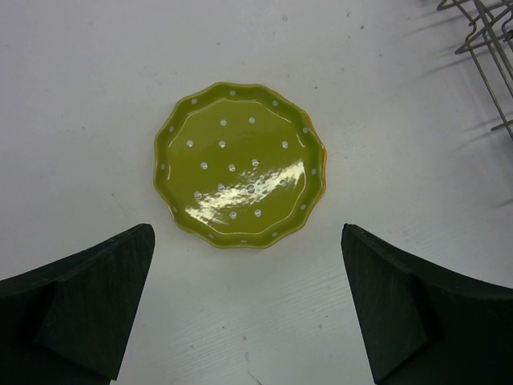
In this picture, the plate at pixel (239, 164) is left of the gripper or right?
left
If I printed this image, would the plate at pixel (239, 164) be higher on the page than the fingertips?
yes
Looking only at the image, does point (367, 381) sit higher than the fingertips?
no
